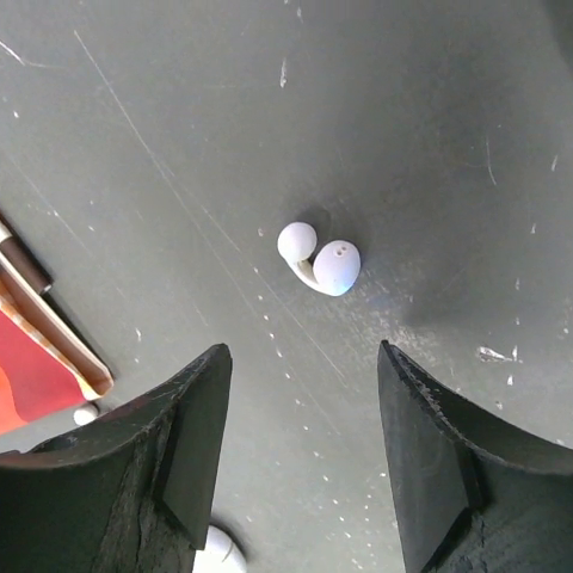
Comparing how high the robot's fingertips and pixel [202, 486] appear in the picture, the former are higher.
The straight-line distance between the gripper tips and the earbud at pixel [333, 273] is 3 centimeters.
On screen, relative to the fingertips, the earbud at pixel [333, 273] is higher.
